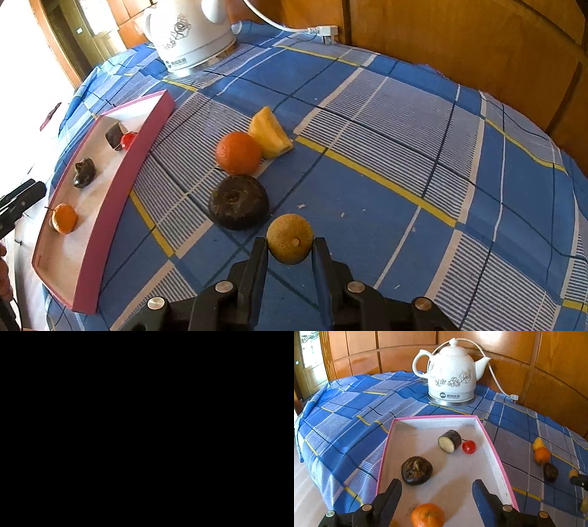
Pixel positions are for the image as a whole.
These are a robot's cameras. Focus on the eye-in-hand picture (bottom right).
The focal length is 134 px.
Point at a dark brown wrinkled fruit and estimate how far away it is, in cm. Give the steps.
Pixel: (416, 470)
Edge pixels: (405, 482), (427, 460)
Span in pixels = sqrt((427 - 405)^2 + (482 - 460)^2) = 31 px
Physical span: about 4.8 cm
Distance = focal length * physical span / span in pixels = 134 * 4.8 / 31 = 20.7 cm
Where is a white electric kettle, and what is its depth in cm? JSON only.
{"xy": [452, 374], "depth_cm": 31.2}
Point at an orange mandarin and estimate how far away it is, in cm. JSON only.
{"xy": [428, 518], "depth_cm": 13.4}
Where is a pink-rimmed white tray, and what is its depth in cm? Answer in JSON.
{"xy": [494, 451], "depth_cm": 21.7}
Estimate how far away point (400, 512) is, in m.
0.170
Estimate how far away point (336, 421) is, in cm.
33.8
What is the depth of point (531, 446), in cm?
27.1
